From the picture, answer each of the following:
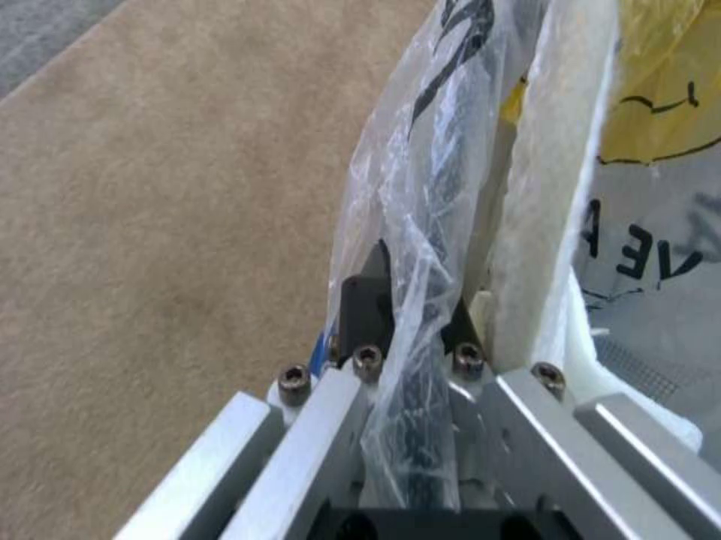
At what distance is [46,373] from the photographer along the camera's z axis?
0.327 meters

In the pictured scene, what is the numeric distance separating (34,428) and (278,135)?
34.6cm

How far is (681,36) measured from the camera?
0.144 metres

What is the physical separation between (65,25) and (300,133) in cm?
32.3

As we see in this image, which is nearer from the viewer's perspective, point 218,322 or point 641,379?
point 641,379

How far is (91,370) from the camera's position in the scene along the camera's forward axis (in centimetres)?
33.7

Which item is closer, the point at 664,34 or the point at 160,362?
the point at 664,34

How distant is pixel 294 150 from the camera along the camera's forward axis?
49.5cm

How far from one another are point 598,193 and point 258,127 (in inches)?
16.43

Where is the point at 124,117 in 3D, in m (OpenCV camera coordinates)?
(-0.289, -0.143, 0.445)

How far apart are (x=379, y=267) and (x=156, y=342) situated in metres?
0.318

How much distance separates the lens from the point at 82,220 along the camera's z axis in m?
0.387

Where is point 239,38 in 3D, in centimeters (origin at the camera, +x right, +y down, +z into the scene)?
(-18.0, -26.3, 54.7)

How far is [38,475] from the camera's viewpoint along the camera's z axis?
0.984ft

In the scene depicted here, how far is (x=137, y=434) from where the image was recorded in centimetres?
32.8

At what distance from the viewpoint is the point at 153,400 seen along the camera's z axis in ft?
1.119

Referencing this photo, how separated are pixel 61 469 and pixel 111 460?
0.036 metres

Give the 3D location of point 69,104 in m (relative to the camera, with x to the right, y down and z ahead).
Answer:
(-0.347, -0.151, 0.433)

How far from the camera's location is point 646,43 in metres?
0.149

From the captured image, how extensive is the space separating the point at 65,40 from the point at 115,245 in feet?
0.828

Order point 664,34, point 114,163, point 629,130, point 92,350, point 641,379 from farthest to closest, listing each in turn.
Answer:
point 114,163, point 92,350, point 641,379, point 629,130, point 664,34

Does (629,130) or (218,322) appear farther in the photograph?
(218,322)

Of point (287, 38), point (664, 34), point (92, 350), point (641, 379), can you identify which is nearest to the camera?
point (664, 34)
